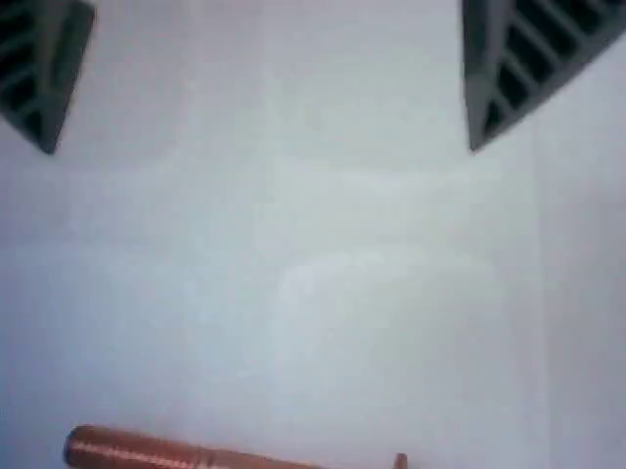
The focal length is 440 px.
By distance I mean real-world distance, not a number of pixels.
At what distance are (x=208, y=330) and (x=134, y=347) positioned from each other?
39 mm

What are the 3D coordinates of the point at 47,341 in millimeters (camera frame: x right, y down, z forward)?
(-135, 54, 226)

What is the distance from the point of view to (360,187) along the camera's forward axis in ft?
0.680

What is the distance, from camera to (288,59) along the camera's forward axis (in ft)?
0.694

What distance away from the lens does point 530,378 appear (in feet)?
0.648

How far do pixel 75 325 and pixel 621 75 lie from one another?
281 millimetres

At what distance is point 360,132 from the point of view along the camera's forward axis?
0.680 ft

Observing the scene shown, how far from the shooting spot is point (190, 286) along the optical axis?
0.217 metres

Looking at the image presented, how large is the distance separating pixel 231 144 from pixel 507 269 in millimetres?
141

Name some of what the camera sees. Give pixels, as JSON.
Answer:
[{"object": "bolt", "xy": [167, 454]}]

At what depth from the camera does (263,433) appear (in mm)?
212

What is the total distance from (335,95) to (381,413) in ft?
0.494

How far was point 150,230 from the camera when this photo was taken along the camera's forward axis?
0.220 m

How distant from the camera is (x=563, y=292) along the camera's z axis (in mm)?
196

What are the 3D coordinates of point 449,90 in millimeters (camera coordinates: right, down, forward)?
(62, -66, 201)
